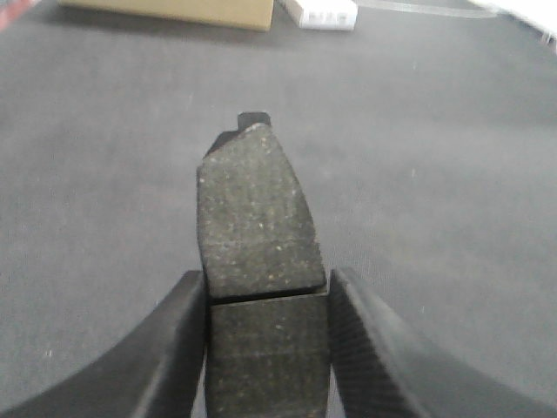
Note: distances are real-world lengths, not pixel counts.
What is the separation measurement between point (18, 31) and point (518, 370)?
0.909 m

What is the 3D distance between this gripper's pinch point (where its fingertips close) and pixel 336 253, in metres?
0.325

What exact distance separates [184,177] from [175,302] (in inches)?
16.56

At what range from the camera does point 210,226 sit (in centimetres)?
11.8

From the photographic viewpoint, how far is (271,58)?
2.756 feet

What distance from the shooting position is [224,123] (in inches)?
24.27

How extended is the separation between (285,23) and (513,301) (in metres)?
0.829

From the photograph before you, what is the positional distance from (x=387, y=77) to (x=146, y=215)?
1.923 feet

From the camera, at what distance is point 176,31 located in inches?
35.27

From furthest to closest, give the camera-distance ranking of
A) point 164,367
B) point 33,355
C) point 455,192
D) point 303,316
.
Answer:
point 455,192
point 33,355
point 303,316
point 164,367

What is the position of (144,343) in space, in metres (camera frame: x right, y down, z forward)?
(-0.023, 0.027, 0.078)

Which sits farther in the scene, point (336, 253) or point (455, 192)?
point (455, 192)

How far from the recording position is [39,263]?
379 millimetres

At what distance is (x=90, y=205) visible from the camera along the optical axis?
0.446m

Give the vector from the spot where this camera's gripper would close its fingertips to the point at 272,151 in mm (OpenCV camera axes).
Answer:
(1, -42, 9)

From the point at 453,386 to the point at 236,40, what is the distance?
907mm

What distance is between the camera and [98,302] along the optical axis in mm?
356

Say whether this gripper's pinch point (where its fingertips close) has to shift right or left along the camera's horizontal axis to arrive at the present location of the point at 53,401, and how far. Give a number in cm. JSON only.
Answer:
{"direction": "left", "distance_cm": 3.0}

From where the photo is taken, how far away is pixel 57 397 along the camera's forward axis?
0.061 meters

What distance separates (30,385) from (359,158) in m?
0.445

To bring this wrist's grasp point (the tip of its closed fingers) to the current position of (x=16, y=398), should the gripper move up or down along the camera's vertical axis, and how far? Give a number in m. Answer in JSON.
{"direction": "down", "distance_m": 0.108}

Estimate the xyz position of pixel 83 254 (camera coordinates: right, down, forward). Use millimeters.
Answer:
(-169, 57, 394)

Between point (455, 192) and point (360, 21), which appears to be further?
point (360, 21)

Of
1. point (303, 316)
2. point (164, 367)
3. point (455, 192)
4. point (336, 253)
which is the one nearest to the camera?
point (164, 367)

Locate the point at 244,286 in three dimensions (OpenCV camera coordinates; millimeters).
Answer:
(-7, 26, 117)

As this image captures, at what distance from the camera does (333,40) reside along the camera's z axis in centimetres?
97.9

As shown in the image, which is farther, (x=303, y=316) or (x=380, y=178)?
(x=380, y=178)
